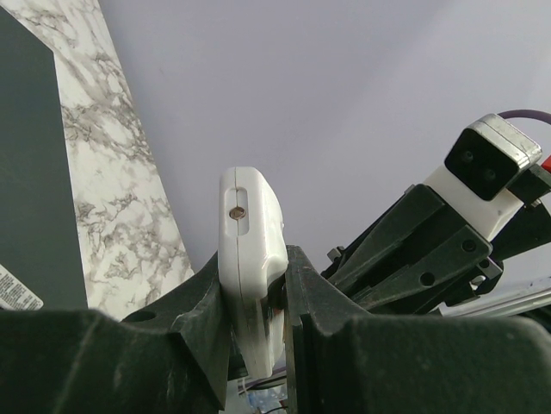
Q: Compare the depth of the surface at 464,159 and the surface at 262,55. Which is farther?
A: the surface at 262,55
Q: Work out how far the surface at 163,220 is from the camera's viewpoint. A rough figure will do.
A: 704 mm
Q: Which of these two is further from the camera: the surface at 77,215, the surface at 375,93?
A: the surface at 375,93
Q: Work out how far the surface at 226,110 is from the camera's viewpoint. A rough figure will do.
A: 773 mm
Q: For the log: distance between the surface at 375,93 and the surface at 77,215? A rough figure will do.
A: 640 mm
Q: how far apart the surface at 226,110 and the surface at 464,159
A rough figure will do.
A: 633 mm
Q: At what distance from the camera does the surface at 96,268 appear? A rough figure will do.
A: 435 mm
